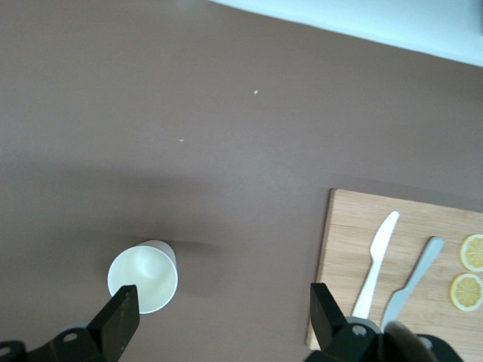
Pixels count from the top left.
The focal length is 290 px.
**Question:** Seen from the wrist camera, if a straight sideways move brings the gripper against the white cup, which side of the white cup, right or left, gets touched?
**Answer:** right

**Question:** Which direction of camera yaw, left or right, would bring the white cup closer to the middle of the image?
**Answer:** left

**Question:** To get the wooden cutting board at (356, 214) more centred, should the arm rotate the camera a bit left?
**Answer:** no

